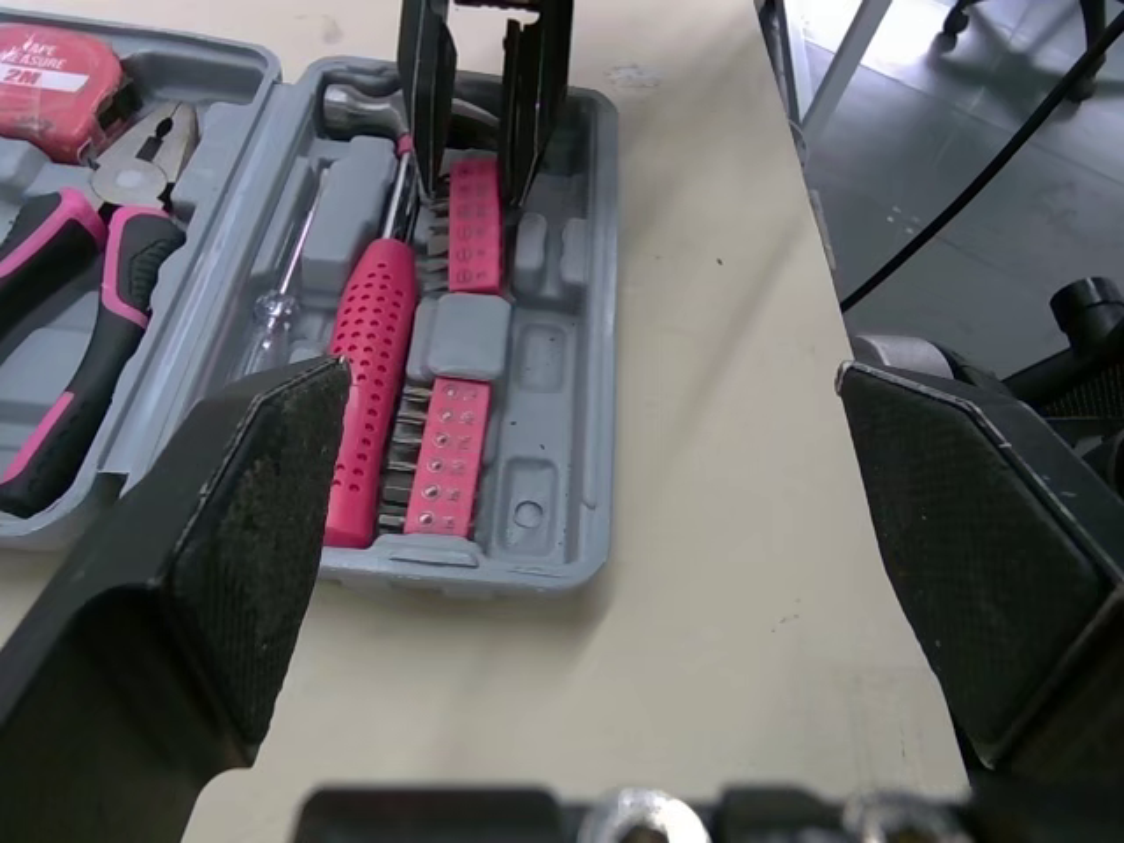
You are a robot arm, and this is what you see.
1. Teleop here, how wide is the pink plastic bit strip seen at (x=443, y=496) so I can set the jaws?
Roughly 0.016 m
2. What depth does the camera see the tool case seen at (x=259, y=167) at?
Roughly 0.225 m
